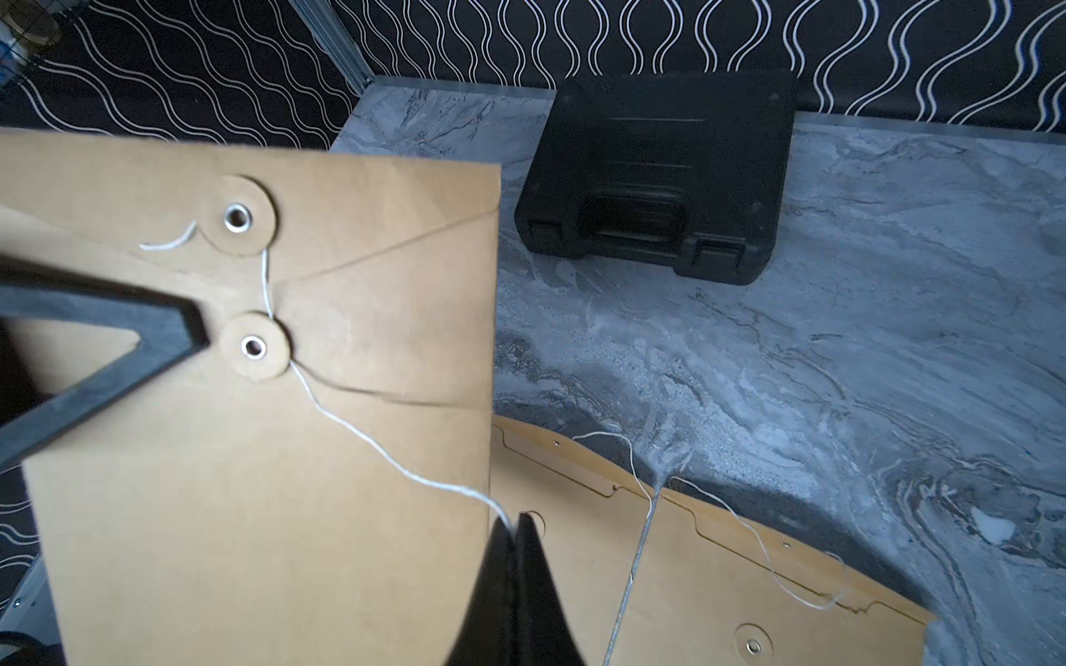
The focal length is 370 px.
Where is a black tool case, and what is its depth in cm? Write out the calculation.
Position in the image: (657, 176)
Endpoints: (538, 144), (783, 181)
Apparent span = √((783 − 538)² + (181 − 144)²) = 248 px
Physical span ≈ 23.1 cm
Distance = focal length × physical span / apparent span = 370 × 23.1 / 248 = 34.5 cm
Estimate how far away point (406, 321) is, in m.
0.131
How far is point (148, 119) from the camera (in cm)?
47.7
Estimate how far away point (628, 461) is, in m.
0.332
